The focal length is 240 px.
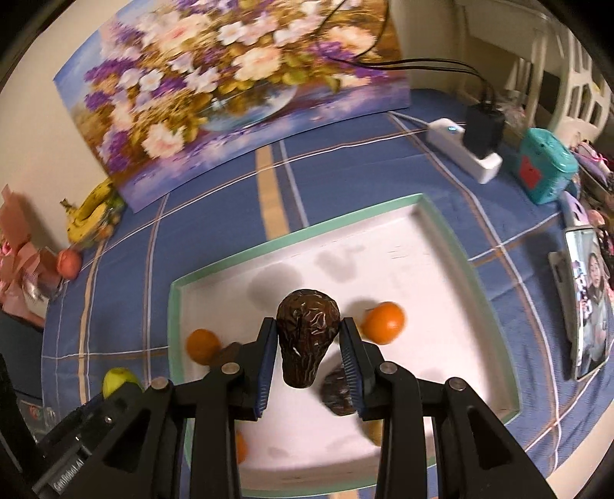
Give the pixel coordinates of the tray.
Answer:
(441, 215)

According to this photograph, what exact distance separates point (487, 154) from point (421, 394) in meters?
0.296

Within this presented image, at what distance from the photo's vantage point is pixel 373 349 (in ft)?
0.301

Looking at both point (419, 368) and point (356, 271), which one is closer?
point (419, 368)

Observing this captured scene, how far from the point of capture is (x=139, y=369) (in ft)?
0.750

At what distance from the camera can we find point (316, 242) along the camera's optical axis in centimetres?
23.8

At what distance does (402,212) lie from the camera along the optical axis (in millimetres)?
228

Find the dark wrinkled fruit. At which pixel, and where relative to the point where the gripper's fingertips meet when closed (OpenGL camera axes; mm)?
[307,341], offset (0, 0, 24)

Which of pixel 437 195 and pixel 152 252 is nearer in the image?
pixel 437 195

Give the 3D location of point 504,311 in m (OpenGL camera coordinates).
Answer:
(0.191, -0.045, -0.163)

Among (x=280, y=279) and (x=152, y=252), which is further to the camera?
(x=152, y=252)

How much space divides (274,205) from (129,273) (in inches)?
10.64

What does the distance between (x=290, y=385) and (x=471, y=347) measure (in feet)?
0.524

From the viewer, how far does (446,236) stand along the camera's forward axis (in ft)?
0.625

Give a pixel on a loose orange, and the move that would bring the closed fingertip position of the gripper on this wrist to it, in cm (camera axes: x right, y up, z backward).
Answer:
[383, 323], offset (5.6, -0.7, -3.3)

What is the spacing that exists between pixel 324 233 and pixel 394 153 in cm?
16.8

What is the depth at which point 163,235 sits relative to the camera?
32.2 centimetres

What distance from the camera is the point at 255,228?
0.272 metres

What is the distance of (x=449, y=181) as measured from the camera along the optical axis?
9.50 inches

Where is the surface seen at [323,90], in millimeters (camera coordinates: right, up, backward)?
(28, 277, -301)
